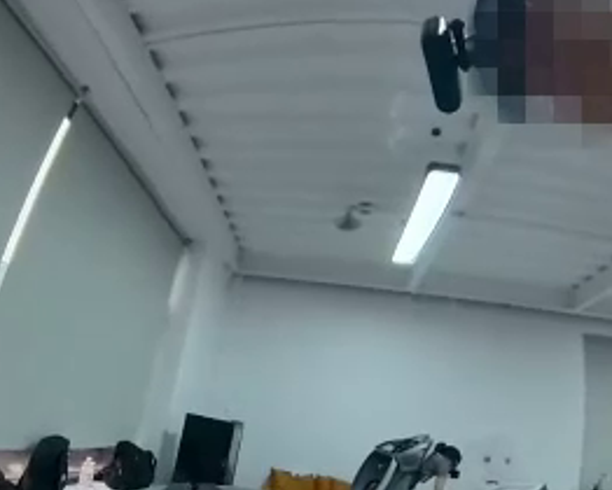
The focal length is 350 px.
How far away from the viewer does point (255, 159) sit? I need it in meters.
Around 2.611 m
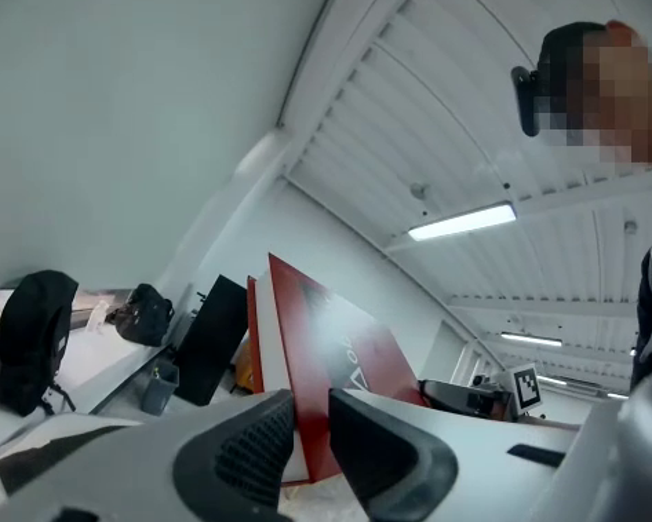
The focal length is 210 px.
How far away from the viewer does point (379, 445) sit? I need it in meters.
Around 0.059 m
